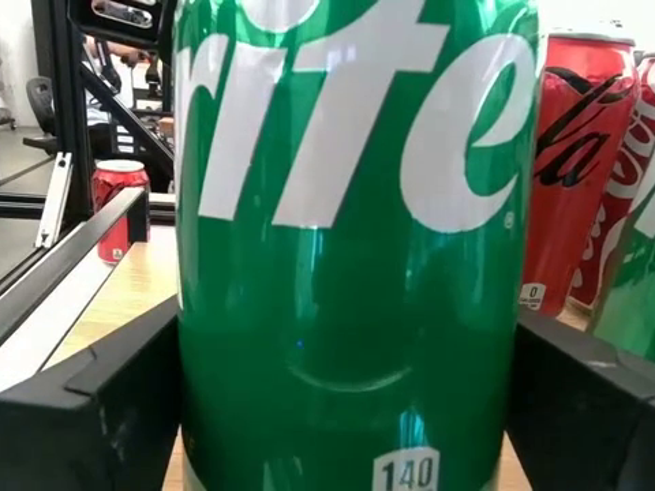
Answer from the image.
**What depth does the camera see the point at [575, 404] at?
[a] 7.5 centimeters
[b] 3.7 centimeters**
a

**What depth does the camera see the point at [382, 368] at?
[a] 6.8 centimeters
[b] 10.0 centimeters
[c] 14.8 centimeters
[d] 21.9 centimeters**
a

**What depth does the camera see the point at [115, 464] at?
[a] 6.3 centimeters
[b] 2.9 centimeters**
a

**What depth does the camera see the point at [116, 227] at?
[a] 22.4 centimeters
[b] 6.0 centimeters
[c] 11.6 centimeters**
a

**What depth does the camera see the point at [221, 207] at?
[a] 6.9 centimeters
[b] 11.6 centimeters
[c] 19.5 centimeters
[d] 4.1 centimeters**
a

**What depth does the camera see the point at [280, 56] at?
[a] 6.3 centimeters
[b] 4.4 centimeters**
a

